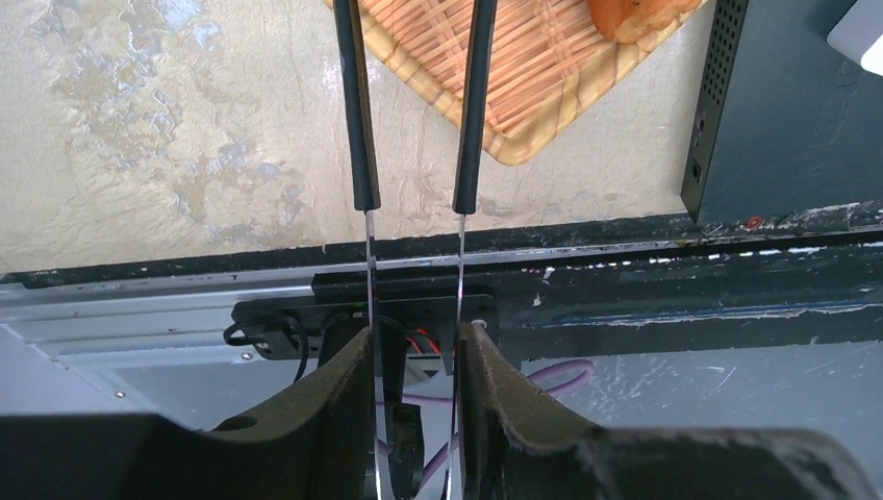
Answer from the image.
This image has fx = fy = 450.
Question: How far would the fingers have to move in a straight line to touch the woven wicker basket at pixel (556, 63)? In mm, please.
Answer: 122

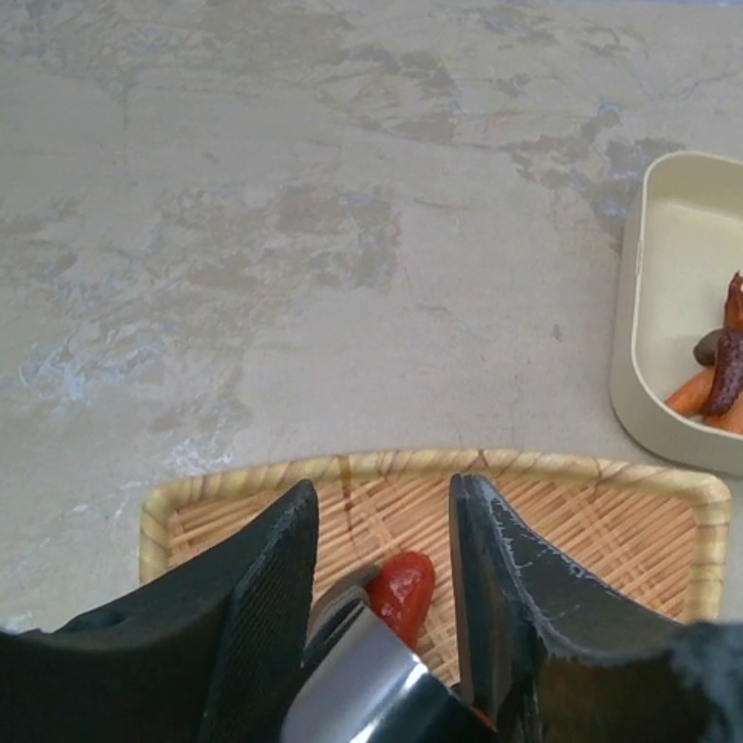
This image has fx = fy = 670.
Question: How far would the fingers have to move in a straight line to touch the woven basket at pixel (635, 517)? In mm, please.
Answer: 152

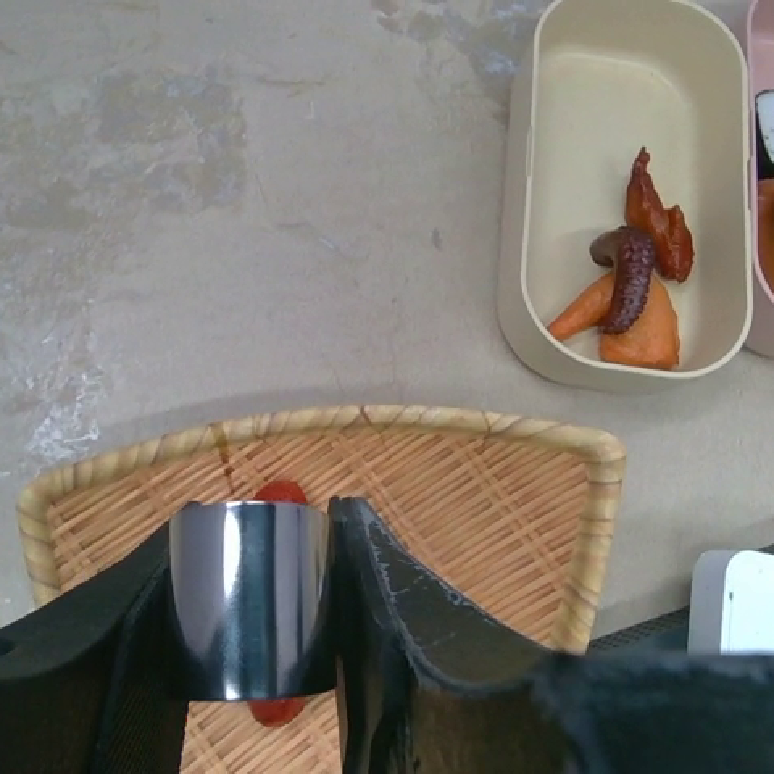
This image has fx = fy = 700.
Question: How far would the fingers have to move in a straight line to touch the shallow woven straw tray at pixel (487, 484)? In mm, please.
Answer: 149

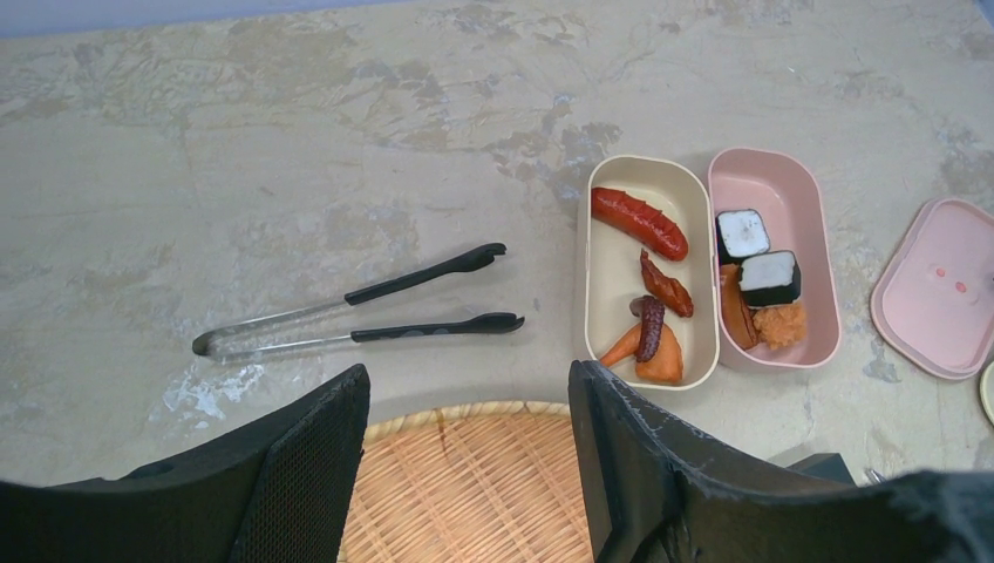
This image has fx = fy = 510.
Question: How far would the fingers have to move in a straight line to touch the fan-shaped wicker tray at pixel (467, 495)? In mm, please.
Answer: 228

